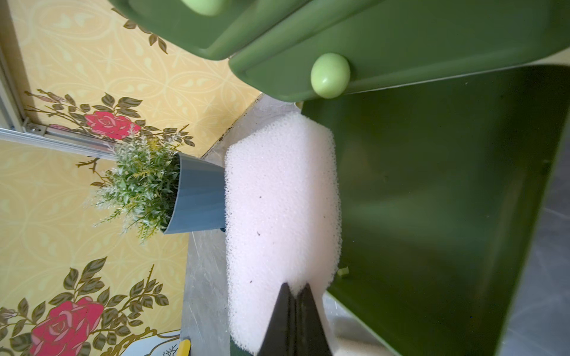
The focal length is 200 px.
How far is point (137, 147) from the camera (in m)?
0.318
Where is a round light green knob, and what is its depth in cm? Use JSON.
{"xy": [331, 68], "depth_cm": 11.0}
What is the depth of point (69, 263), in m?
0.481
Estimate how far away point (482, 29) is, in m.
0.079
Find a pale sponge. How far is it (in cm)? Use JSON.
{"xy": [282, 187], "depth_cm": 10.4}
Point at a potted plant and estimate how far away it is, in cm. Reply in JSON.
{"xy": [163, 188], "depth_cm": 32.4}
